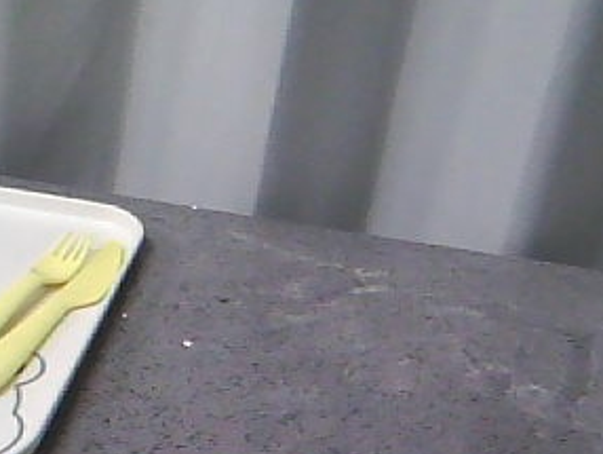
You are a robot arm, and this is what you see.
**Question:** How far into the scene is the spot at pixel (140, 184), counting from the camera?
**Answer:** Depth: 75.9 cm.

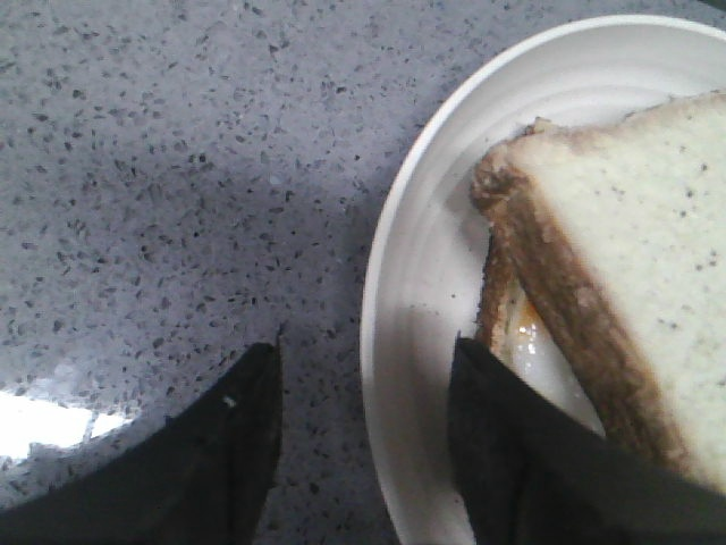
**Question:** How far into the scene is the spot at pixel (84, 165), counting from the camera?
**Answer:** Depth: 14.6 cm.

